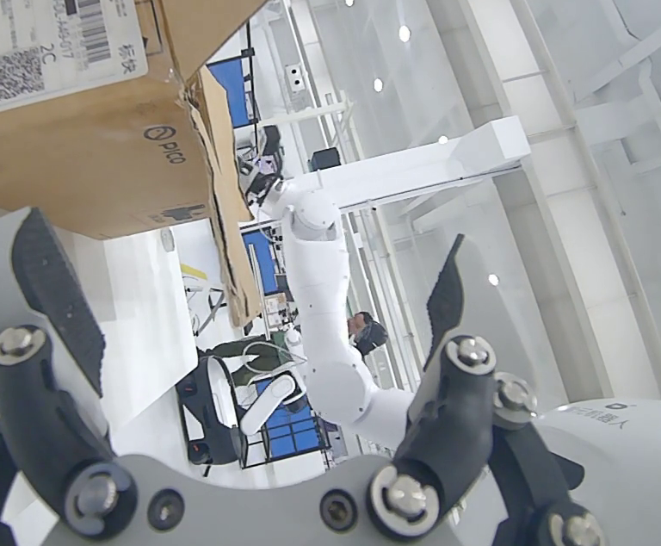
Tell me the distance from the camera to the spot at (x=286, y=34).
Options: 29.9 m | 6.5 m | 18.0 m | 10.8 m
6.5 m
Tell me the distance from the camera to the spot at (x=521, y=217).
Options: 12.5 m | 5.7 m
5.7 m
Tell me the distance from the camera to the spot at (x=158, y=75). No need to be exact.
0.2 m.
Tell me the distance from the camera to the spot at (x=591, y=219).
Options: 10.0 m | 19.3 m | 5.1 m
5.1 m
